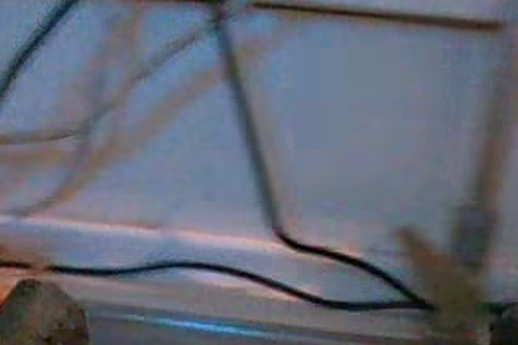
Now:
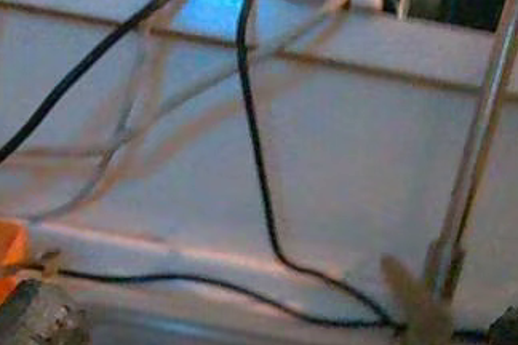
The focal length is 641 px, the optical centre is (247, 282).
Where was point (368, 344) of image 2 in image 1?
[391, 327]
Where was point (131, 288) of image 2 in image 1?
[127, 281]
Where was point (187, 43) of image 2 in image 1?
[164, 3]
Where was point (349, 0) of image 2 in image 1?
out of view
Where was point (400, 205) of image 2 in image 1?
[417, 166]
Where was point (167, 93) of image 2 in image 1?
[144, 61]
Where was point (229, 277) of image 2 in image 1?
[232, 260]
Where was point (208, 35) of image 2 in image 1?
out of view
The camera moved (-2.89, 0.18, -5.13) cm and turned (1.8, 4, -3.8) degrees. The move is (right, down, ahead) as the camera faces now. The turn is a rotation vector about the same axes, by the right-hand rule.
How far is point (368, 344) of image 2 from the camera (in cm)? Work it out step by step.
In image 1: (391, 327)
Lens distortion: small
With the camera's turn undone = (391, 327) rotated by (-1.8, -4, 3.8) degrees = (341, 354)
Disparity in x = 341 - 368 = -27 px
Pixels from centre = 341 - 247 = 94 px
Depth = (focal length * move right - pixels from centre * move ahead) / disparity = (641 * (-2.89) - 94 * (-5.13)) / (-27) = (-1852.49 - (-482.22)) / (-27) = -1370.27 / (-27) = 50.8 cm
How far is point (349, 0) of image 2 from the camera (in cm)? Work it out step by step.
In image 1: out of view, so can't triangulate
Depth ≈ 42.8 cm
